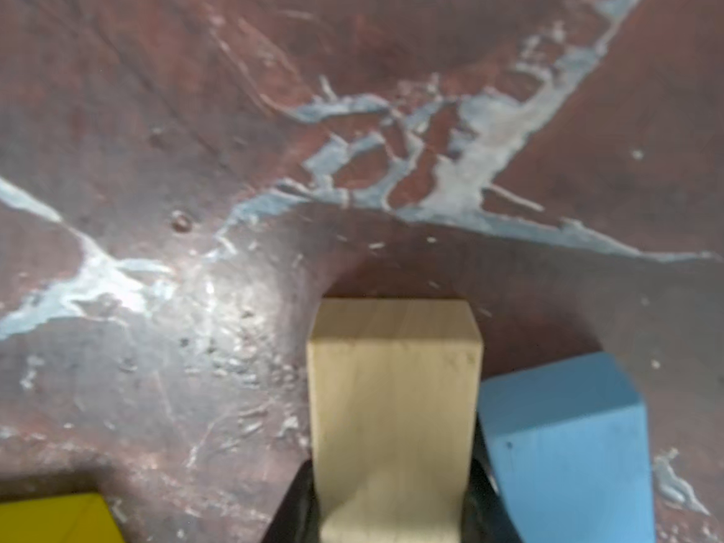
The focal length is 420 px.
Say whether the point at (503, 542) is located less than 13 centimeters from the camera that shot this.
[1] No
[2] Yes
[2] Yes

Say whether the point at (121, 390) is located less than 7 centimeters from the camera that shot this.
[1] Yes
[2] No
[2] No

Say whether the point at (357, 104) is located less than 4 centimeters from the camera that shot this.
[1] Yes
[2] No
[2] No

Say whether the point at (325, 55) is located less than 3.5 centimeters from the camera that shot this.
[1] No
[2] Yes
[1] No

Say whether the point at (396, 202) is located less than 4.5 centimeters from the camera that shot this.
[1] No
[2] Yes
[1] No

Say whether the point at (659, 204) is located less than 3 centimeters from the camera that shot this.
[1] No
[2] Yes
[1] No

